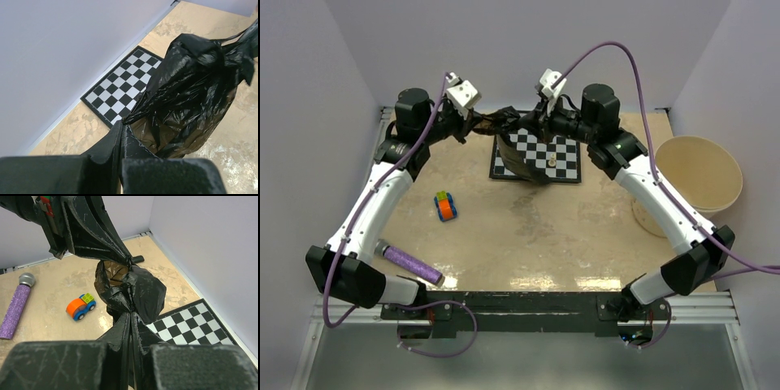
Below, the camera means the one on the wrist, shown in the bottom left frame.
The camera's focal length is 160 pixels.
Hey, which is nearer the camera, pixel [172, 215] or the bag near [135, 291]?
the bag near [135, 291]

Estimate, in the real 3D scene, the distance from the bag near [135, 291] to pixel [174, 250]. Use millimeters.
roughly 652 mm

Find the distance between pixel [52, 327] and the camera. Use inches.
roughly 20 in

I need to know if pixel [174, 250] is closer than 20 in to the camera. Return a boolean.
false

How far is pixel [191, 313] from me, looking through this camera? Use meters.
roughly 0.56 m

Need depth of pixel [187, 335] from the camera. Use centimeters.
roughly 52 cm

